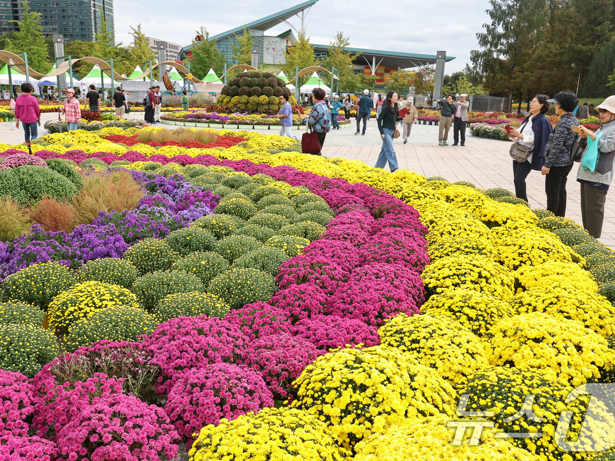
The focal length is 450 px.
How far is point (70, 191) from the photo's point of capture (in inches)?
253

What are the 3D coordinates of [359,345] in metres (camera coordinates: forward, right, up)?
(3.04, 0.35, -0.78)

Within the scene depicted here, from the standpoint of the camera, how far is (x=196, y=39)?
176 ft

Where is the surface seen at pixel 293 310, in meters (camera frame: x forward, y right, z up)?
(3.92, -0.12, -0.70)

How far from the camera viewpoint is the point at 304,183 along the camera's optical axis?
322 inches

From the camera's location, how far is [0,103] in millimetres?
34438

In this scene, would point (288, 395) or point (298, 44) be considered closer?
point (288, 395)

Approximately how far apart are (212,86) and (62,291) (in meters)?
49.2

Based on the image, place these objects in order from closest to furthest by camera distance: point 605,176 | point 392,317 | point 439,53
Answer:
point 392,317
point 605,176
point 439,53

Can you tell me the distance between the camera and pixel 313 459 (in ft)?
6.96

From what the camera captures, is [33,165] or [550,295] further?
[33,165]

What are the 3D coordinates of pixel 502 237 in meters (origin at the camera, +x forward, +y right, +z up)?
(6.07, 2.61, -0.10)

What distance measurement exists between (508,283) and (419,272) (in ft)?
2.86

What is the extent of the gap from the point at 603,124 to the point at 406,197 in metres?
2.93

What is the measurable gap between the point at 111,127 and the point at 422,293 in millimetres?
15912

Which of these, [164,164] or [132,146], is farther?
[132,146]

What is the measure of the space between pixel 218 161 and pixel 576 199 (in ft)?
26.8

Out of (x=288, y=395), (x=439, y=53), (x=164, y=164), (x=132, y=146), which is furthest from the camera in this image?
(x=439, y=53)

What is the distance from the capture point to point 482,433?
2.18 metres

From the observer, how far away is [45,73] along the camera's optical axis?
4720 cm

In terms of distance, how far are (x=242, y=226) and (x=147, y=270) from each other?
5.09 ft

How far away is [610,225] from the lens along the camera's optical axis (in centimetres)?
841

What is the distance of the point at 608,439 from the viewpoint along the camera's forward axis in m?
2.43
